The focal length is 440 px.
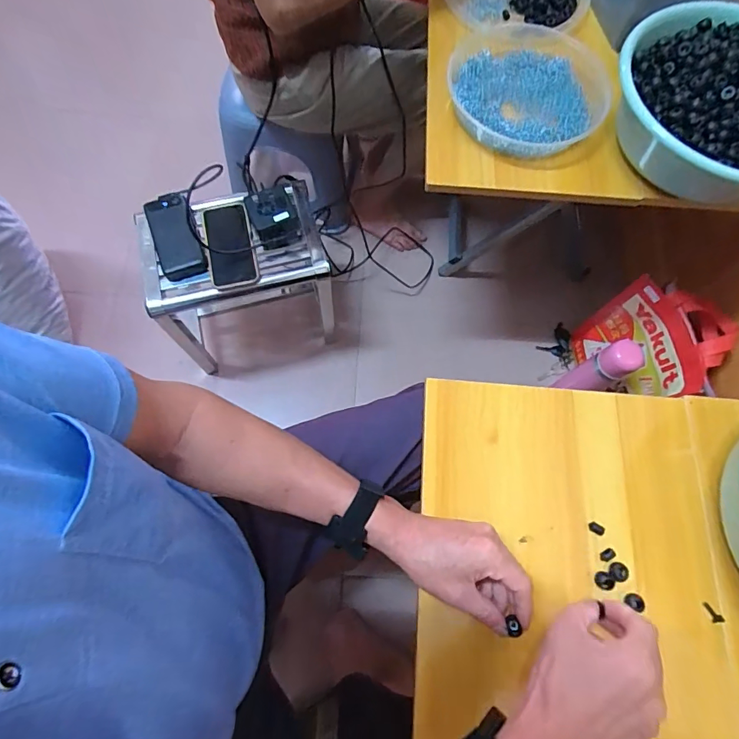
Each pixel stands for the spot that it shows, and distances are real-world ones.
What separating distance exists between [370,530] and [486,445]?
0.541 feet

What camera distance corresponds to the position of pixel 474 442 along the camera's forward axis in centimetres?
48.4

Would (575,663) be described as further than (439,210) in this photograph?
No

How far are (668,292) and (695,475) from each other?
392mm

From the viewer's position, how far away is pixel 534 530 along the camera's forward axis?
450 mm

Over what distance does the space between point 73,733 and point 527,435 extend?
0.418 meters

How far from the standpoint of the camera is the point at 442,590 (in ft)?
1.267

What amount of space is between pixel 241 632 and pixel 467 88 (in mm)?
684

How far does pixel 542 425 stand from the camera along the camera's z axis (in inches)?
18.48

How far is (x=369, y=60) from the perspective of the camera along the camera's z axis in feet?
2.317

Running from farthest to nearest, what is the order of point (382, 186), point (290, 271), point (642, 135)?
point (382, 186) > point (290, 271) > point (642, 135)

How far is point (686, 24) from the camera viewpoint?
1.759 ft

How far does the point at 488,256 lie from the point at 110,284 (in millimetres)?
835

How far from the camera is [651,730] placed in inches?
11.99

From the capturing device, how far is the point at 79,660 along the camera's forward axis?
0.220 meters

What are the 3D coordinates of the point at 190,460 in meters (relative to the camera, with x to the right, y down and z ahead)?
(-0.152, 0.077, 0.372)

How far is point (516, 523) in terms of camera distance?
0.458 m

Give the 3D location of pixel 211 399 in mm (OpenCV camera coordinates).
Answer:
(-137, 26, 382)

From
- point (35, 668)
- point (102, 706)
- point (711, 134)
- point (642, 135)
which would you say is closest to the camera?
point (35, 668)

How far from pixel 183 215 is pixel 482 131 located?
0.461 m

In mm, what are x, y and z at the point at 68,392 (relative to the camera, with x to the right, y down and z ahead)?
(-184, 14, 269)

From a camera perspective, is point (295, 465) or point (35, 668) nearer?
point (35, 668)

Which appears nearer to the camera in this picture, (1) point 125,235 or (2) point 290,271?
(2) point 290,271
